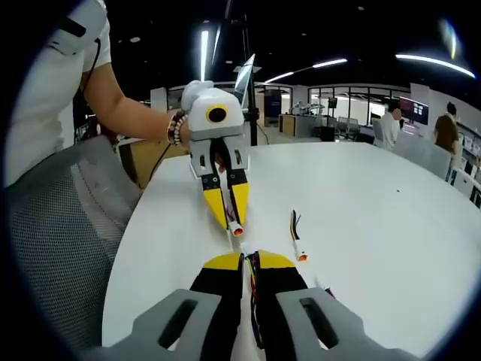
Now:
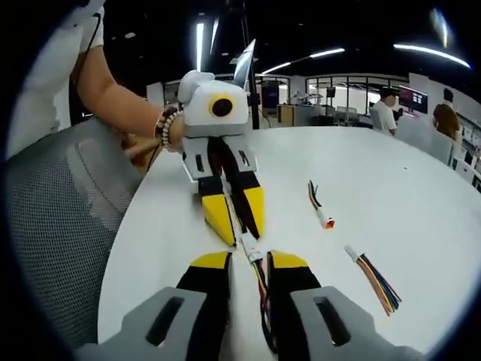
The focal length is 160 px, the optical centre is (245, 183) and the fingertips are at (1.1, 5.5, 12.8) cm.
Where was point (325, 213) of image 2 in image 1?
[299, 247]
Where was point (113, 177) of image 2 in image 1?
[114, 195]
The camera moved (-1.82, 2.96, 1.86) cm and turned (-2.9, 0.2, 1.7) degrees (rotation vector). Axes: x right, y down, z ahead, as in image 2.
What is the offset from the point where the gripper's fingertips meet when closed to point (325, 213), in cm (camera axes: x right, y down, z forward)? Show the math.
Match in image 1: (299, 247)
Lens distortion: too large to triangulate
Depth by eye ≈ 15.3 cm
Right of the camera ≈ 8.4 cm
Down from the camera ≈ 3.2 cm
Offset = (right, down, depth) - fingertips = (8.4, 3.2, 15.3) - (1.1, 5.5, 12.8) = (7.3, -2.3, 2.5) cm
Would the fingertips close on that exact spot? no
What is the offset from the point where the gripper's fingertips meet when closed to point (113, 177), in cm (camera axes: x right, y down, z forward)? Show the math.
Match in image 1: (114, 195)
Lens distortion: too large to triangulate
Depth by eye ≈ 20.7 cm
Right of the camera ≈ -23.0 cm
Down from the camera ≈ -1.0 cm
Offset = (right, down, depth) - fingertips = (-23.0, -1.0, 20.7) - (1.1, 5.5, 12.8) = (-24.1, -6.5, 7.9) cm
Would the fingertips close on that exact spot? no
